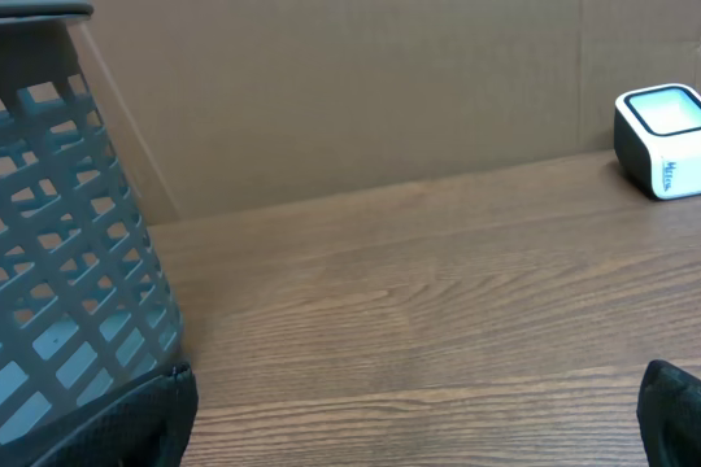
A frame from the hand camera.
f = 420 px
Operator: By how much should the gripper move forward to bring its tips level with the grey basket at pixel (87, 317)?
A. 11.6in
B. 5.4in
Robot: B
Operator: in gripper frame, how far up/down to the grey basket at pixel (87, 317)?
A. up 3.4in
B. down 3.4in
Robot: B
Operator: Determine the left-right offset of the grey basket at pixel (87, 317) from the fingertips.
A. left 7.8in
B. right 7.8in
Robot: A
